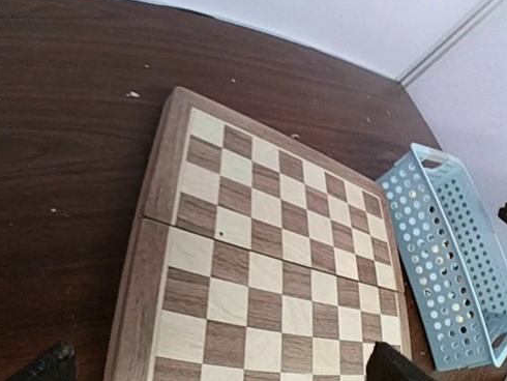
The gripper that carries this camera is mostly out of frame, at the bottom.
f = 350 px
### Would a 4 inches advance of the TCP along its approach vector fall short of the blue basket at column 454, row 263?
A. Yes
B. No
A. Yes

### I need to line up with the blue basket. How far sideways?
A. right by 10.4 inches
B. left by 10.4 inches
A. right by 10.4 inches

